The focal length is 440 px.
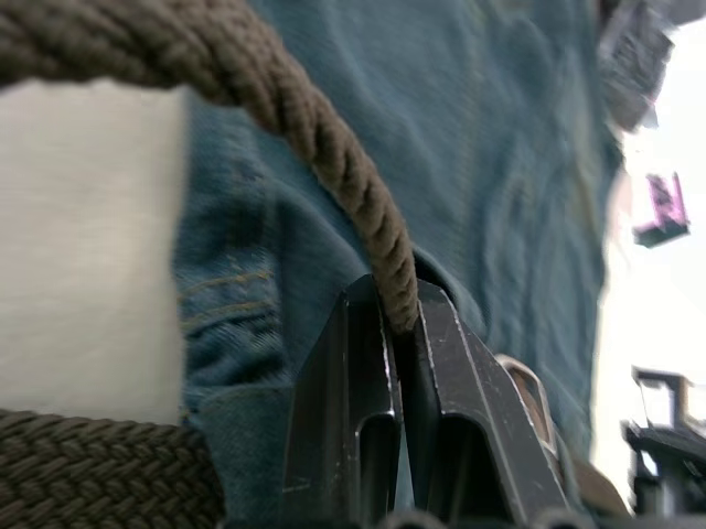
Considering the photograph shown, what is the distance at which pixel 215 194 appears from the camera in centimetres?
11.5

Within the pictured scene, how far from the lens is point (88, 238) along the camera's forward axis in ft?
0.328

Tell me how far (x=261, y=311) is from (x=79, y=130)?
6.0 centimetres

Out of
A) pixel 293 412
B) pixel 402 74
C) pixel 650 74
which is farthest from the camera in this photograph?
pixel 650 74

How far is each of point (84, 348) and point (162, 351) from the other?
1.7cm

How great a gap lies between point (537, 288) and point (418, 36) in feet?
0.553

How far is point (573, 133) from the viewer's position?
0.358 metres

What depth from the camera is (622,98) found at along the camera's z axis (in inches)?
22.49

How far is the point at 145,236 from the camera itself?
107 millimetres

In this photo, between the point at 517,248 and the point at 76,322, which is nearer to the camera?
the point at 76,322

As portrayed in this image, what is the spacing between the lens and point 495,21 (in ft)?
0.887

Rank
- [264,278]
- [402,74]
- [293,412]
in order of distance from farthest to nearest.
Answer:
1. [402,74]
2. [264,278]
3. [293,412]

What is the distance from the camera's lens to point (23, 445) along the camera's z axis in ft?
0.281

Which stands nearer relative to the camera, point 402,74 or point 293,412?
point 293,412

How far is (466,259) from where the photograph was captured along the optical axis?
22.1cm

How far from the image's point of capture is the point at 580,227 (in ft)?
1.256

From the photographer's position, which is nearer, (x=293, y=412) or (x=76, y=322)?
(x=293, y=412)

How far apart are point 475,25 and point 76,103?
22.6cm

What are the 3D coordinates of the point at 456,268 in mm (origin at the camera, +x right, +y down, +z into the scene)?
(53, 5, 214)

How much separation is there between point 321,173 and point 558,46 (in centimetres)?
36.0

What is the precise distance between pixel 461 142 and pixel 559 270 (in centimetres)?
15.2

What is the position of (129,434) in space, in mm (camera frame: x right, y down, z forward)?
(-46, 38, 92)

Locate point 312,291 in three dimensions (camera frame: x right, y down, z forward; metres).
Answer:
(-0.009, 0.009, 0.118)
